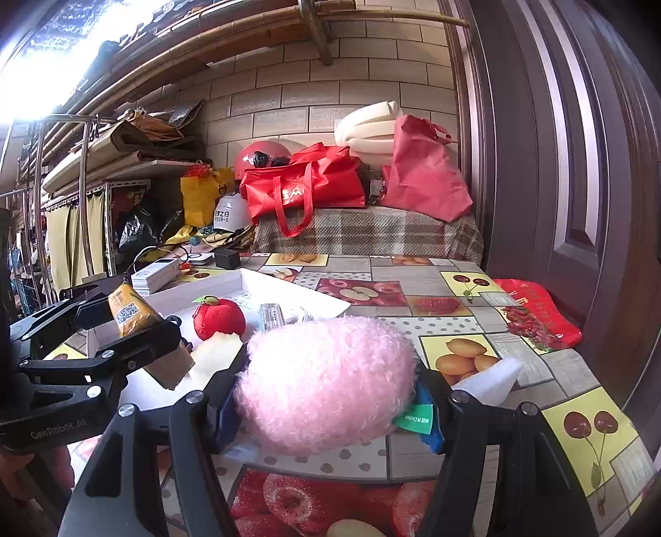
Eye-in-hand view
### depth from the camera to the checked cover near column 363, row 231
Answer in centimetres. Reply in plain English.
The camera is 76.9 cm from the checked cover near column 363, row 231.

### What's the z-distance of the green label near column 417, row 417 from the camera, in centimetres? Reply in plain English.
Its depth is about 7.6 cm.

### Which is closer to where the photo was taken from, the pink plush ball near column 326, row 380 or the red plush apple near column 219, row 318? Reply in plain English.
Looks like the pink plush ball.

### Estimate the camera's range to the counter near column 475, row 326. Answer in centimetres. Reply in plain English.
32.9 cm or so.

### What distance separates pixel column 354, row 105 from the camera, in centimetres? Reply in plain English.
Close to 93.6 cm.

